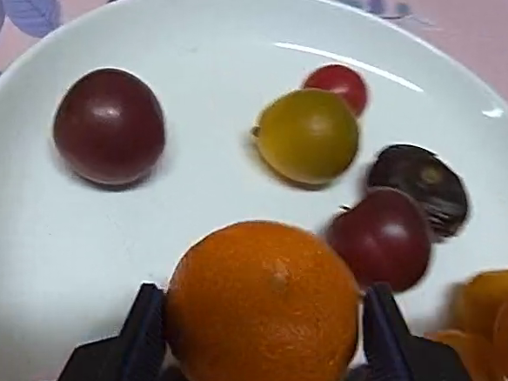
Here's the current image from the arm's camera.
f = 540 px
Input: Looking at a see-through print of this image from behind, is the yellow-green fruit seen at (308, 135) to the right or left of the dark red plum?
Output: Left.
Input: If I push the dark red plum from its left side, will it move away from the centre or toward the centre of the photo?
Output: Toward the centre.
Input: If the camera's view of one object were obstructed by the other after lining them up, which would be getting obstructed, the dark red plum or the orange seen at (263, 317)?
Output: The dark red plum.
